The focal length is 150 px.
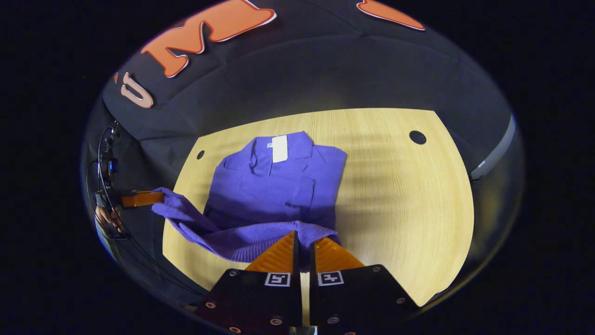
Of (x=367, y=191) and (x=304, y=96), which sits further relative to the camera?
(x=304, y=96)

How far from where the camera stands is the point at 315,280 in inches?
2.47

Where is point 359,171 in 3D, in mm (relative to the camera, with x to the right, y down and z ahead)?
(141, -2, 331)

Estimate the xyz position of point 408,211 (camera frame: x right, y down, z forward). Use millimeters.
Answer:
(233, 93, 245)

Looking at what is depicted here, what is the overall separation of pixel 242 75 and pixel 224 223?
443mm

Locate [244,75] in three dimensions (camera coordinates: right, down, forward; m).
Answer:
(-0.141, -0.284, 0.293)

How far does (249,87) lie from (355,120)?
1.099ft

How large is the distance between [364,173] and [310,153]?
5.78 inches

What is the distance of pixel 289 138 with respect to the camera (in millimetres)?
436

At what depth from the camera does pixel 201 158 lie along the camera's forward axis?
22.43 inches

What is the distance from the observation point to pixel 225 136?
1.922 ft

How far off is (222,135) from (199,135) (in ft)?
0.54

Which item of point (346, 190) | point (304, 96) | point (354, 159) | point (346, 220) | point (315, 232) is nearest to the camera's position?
point (315, 232)

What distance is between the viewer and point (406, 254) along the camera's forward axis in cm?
19.5

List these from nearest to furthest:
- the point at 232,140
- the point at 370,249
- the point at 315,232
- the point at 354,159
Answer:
the point at 315,232
the point at 370,249
the point at 354,159
the point at 232,140

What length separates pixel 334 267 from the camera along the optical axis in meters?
0.08

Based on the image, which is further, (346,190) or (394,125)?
(394,125)

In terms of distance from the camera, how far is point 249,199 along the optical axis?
0.35m

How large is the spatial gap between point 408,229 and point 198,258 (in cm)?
57.5

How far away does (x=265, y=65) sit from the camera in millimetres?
264

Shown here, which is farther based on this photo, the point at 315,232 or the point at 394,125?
the point at 394,125

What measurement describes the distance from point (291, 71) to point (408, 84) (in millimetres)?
323

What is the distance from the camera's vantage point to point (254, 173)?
407mm
